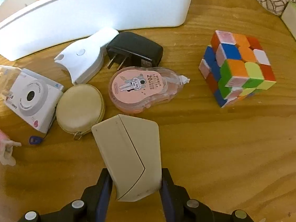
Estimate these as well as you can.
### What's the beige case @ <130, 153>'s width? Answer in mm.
roughly 39 millimetres

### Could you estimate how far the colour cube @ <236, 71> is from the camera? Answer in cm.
roughly 10.7 centimetres

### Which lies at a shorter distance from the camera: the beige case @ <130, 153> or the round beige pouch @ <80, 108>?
the beige case

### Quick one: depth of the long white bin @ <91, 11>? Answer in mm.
roughly 145 millimetres

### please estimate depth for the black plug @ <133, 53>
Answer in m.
roughly 0.153 metres

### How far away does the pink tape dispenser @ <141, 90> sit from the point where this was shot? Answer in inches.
roughly 5.9 inches

